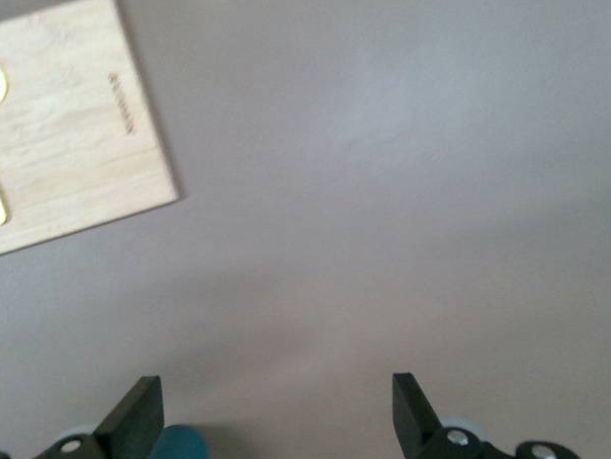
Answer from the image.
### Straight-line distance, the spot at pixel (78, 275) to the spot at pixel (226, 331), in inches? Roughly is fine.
8in

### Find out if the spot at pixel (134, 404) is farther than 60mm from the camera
Yes

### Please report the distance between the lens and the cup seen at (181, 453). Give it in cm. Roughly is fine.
44cm

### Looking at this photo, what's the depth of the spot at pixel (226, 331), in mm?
483mm

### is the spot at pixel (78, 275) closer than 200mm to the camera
No

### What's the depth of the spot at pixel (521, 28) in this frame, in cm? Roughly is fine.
46cm

